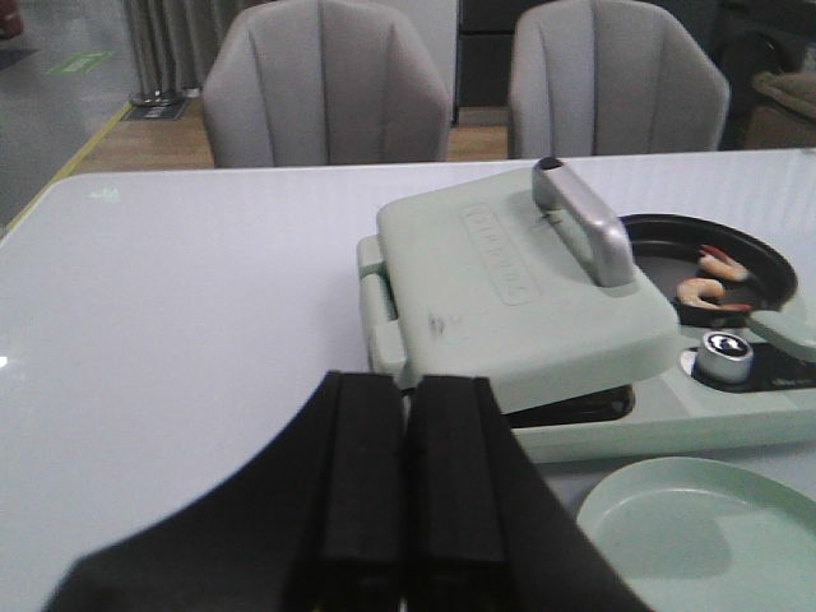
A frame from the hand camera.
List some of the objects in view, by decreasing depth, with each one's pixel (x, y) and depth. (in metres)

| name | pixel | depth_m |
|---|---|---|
| gray chair | [588, 77] | 1.393 |
| gray chair | [290, 82] | 1.308 |
| black round pan | [666, 247] | 0.598 |
| shrimp | [713, 260] | 0.565 |
| shrimp | [691, 291] | 0.520 |
| light green electric grill | [522, 281] | 0.422 |
| light green plate | [686, 534] | 0.385 |

